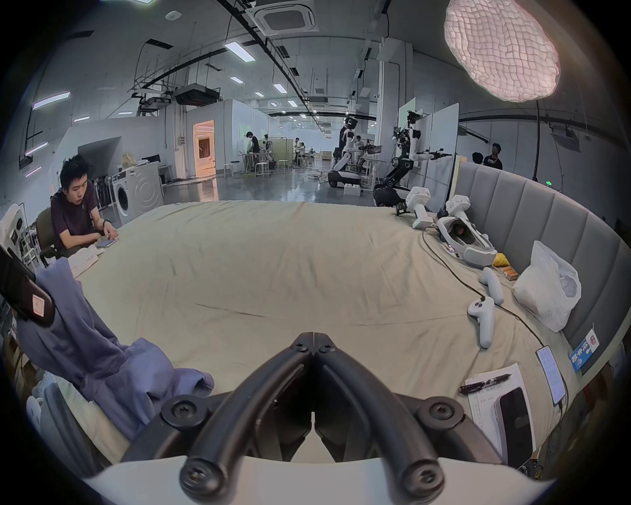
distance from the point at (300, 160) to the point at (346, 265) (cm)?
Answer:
The actual distance between the point at (300, 160) and the point at (346, 265) is close to 646.1cm.
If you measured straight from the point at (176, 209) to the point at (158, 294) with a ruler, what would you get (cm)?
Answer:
The estimated distance from the point at (158, 294) to the point at (176, 209) is 81.4cm.
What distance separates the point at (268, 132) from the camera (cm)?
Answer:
In this image, the depth of the point at (268, 132) is roughly 586.7cm.
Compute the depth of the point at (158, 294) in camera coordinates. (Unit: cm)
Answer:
In this image, the depth of the point at (158, 294) is roughly 32.6cm.
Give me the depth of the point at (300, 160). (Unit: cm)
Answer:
The range from the camera to the point at (300, 160) is 601.6cm.
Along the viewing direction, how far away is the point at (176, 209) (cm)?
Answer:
The distance between the lens and the point at (176, 209) is 89.4cm.
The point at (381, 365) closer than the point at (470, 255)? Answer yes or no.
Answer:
Yes.
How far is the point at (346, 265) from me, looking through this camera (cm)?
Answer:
The distance between the camera and the point at (346, 265) comes out to 47.6cm.
